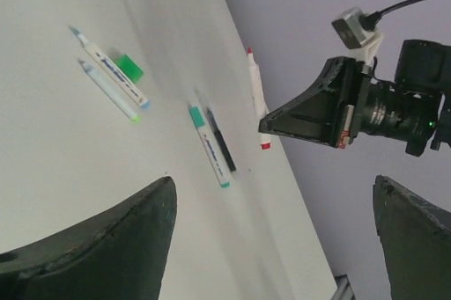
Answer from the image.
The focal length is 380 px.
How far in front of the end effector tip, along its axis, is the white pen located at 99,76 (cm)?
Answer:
22.4
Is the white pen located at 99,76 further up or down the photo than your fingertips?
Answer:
up
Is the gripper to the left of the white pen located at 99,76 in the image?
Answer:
nope
